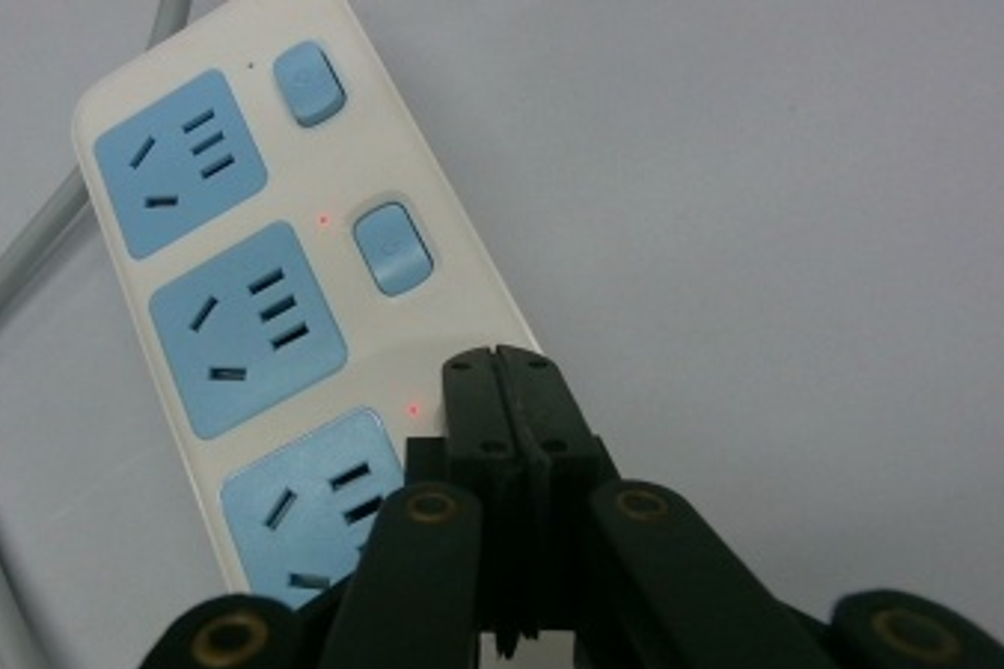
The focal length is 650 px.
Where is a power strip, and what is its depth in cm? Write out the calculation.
Location: (310, 275)
Endpoints: (150, 366), (455, 199)
Size in pixels = sqrt((455 - 150)**2 + (366 - 199)**2) = 348 px
Actual size ~ 6.9 cm
Distance from the camera = focal length * actual size / size in pixels = 650 * 6.9 / 348 = 12.9 cm
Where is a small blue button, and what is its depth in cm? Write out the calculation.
Location: (310, 81)
Endpoints: (286, 95), (331, 72)
Size in pixels = sqrt((331 - 286)**2 + (95 - 72)**2) = 51 px
Actual size ~ 1.1 cm
Distance from the camera = focal length * actual size / size in pixels = 650 * 1.1 / 51 = 14.0 cm
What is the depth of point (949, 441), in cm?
12.2
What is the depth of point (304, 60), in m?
0.137
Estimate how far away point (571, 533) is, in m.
0.078
